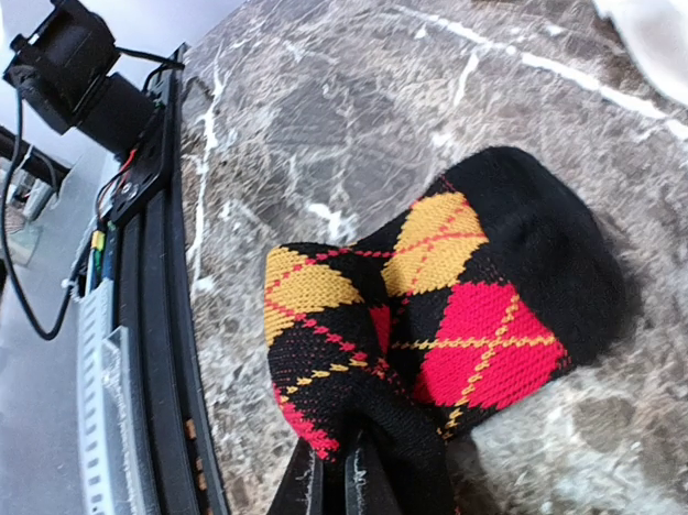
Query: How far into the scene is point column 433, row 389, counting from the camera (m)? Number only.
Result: 0.090
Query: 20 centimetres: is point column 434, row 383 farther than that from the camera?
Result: Nope.
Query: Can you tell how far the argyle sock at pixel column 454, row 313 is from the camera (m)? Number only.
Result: 0.093
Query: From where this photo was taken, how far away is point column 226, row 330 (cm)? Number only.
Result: 15.0
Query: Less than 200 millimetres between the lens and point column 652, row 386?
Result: Yep.
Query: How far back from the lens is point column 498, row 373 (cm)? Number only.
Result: 8.5
